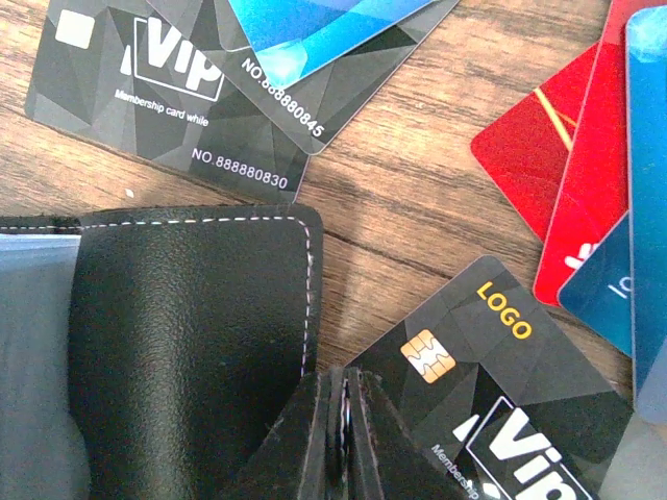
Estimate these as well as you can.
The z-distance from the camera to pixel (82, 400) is 10.4 centimetres.
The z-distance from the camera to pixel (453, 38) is 9.2 centimetres.
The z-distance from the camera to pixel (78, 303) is 10.3 centimetres.
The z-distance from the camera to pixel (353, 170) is 9.8 centimetres.
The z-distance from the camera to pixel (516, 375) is 8.9 centimetres.
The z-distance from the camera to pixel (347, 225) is 9.9 centimetres.
